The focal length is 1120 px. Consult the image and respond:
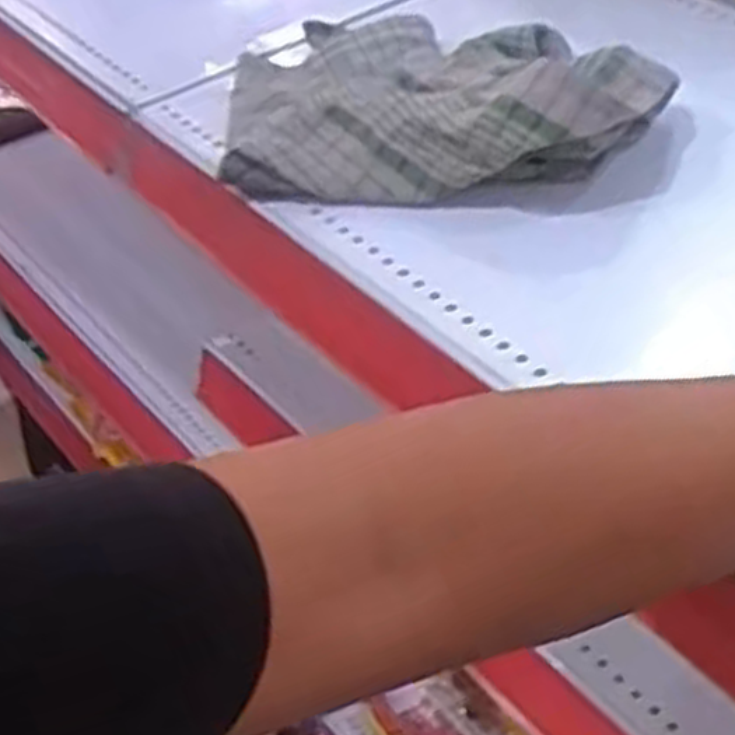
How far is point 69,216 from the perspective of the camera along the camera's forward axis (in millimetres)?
1597

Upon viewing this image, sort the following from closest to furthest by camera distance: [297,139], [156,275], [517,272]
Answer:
[517,272] → [297,139] → [156,275]

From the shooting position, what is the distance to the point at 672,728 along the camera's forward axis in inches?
21.08

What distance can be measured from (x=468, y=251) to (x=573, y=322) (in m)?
0.073

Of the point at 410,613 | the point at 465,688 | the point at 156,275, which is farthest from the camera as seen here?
the point at 156,275

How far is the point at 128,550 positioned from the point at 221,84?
481 millimetres

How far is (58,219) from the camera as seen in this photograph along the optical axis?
1.604 metres

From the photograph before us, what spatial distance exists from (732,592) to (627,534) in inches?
3.04

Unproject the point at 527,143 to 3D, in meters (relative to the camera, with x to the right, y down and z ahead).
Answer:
(0.079, -0.110, 0.552)

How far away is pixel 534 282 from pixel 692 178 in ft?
0.394

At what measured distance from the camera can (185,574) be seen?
0.291 m

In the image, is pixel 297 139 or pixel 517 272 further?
pixel 297 139

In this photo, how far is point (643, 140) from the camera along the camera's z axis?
611 millimetres

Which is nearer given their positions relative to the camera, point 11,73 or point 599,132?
point 599,132

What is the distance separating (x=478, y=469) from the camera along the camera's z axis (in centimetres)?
31.7

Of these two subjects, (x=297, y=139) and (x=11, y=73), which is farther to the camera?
(x=11, y=73)

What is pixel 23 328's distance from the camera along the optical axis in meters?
1.745

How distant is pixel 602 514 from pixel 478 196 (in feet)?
0.978

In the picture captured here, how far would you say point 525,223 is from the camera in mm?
568

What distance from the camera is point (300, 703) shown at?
1.011ft

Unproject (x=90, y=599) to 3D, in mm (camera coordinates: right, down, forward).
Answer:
(-68, 58, 283)

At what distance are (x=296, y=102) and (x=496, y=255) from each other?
0.511 feet

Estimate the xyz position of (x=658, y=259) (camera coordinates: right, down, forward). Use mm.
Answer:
(144, -53, 544)
